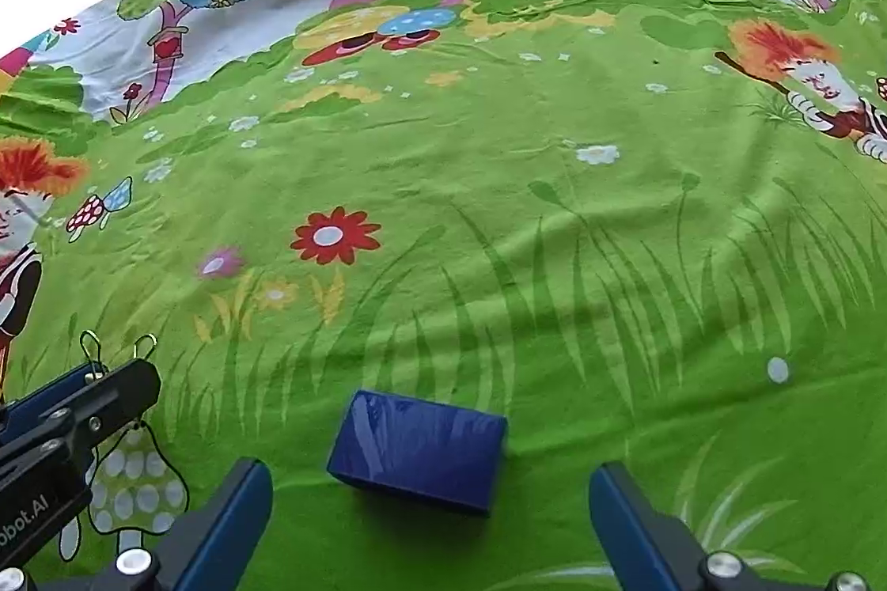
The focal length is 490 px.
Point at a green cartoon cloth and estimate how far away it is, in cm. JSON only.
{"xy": [694, 195], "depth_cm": 19.1}
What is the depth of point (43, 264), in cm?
25.2
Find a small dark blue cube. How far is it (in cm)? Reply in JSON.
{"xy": [395, 445], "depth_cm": 13.8}
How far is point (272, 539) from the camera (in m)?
0.153
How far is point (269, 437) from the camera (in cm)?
17.1
